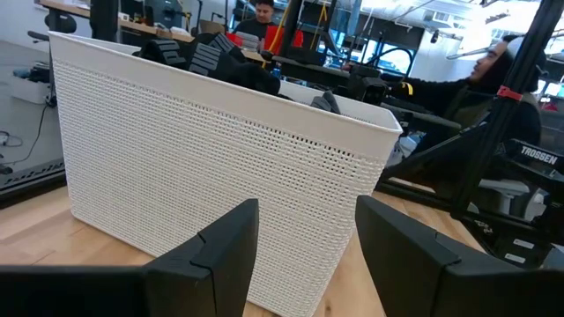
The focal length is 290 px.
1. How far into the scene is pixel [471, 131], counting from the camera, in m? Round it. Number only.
0.72
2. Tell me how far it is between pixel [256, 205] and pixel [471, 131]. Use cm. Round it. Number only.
80
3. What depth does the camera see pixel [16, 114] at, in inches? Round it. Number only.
103
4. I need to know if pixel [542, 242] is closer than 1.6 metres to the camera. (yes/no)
Yes.
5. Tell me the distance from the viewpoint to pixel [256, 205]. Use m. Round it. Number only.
0.10
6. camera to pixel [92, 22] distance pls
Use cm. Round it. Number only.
164
